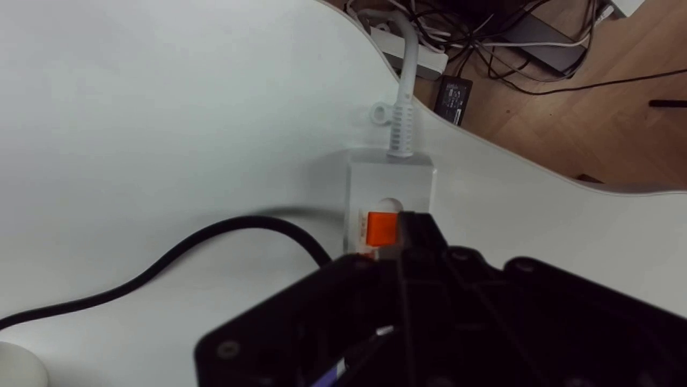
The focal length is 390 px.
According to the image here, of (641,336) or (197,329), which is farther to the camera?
(197,329)

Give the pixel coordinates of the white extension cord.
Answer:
(389,180)

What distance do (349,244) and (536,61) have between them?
3.058 ft

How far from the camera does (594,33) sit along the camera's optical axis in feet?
3.104

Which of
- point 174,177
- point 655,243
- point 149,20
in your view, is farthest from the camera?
point 655,243

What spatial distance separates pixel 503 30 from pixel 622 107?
38.7 cm

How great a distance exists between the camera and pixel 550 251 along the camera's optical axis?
275mm

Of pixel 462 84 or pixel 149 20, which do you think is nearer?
pixel 149 20

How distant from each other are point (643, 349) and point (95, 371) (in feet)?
1.159

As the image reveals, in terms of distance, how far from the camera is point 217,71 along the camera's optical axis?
9.14 inches

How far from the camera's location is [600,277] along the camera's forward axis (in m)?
0.283

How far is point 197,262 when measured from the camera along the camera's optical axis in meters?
0.275

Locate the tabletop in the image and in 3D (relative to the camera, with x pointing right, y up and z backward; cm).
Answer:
[161,108], at (-11.2, 5.3, -23.9)

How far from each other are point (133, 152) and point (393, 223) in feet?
0.552

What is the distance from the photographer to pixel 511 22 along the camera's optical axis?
90.7 cm

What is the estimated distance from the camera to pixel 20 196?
257 mm

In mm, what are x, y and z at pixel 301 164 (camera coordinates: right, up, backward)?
(-28, 20, -251)

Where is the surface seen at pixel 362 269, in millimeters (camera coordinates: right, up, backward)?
(5, -22, -117)

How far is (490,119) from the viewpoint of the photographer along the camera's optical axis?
1.013 metres
